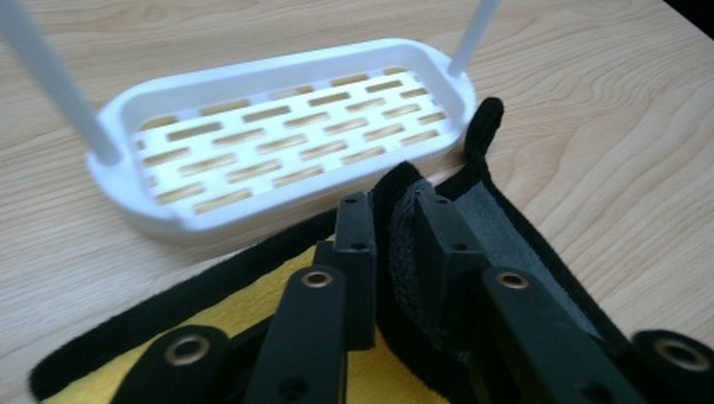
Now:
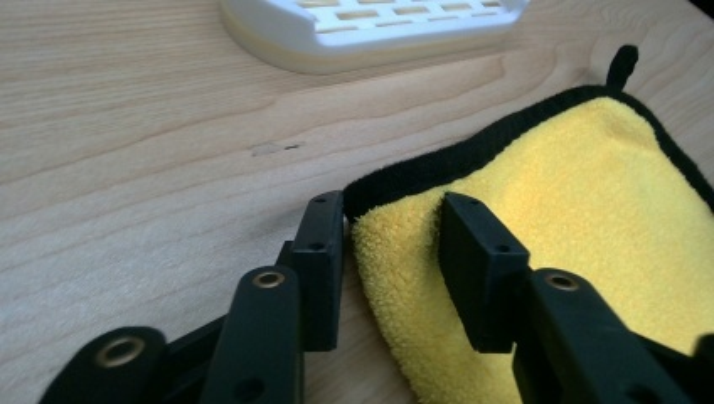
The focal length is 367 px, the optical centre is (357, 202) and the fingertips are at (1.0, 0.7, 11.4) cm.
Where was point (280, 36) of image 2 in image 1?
[150, 227]
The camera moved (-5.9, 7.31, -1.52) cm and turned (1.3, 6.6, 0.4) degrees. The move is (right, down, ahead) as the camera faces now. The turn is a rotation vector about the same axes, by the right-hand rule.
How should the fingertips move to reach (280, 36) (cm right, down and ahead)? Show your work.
Match in image 1: (150, 227)
Lens distortion: small
With the camera's turn undone = (150, 227) rotated by (-1.3, -6.6, -0.4) degrees = (90, 239)
Disparity in y = 239 − 36 = 203 px
Pixels from centre = 239 − 202 = 37 px
Depth = (focal length × move down − pixels from centre × move ahead) ÷ disparity = (367 × 7.31 − 37 × (-1.52)) ÷ 203 = (2682.77 − (-56.24)) ÷ 203 = 2739.01 ÷ 203 = 13.5 cm
Right of the camera = (x − centre x) × depth ÷ focal length = (280 − 357) × 13.5 ÷ 367 = -2.8 cm
Down from the camera = (y − centre y) × depth ÷ focal length = (36 − 202) × 13.5 ÷ 367 = -6.1 cm
From the fingertips = (right, down, depth) − fingertips = (-2.8, -6.1, 13.5) − (1.0, 0.7, 11.4) = (-3.8, -6.8, 2.1) cm
Would closing now pinch that exact spot? no
